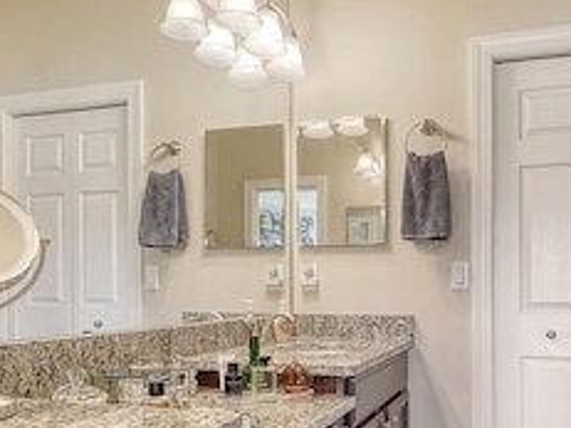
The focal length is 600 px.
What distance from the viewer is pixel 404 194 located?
2.46 metres

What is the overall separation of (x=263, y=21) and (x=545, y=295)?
1544mm

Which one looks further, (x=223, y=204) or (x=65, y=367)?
(x=223, y=204)

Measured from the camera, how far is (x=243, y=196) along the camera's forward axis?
98.5 inches

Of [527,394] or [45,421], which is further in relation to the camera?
[527,394]

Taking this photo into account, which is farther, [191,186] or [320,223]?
[320,223]

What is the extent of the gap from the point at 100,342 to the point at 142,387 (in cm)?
25

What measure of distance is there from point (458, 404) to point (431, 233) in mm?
718

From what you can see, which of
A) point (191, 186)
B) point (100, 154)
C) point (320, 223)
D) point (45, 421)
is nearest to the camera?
point (45, 421)

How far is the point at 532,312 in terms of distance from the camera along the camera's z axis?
91.6 inches

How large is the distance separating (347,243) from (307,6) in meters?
1.11

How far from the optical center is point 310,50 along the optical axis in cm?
284

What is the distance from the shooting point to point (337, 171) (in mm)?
2652

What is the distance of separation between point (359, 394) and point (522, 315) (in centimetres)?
98

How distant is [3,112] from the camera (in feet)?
4.78

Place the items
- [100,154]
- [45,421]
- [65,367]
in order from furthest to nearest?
[100,154], [65,367], [45,421]

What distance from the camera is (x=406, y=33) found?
2.63 metres

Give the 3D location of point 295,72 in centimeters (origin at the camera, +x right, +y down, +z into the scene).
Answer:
(6, -55, 254)

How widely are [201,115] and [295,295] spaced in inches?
35.3

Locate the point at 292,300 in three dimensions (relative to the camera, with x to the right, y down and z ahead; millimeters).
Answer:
(50, 403, 2662)

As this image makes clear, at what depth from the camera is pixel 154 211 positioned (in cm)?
194

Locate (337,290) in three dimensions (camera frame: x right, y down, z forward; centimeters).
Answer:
(24, 35, 260)

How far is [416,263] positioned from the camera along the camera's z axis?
8.08 ft
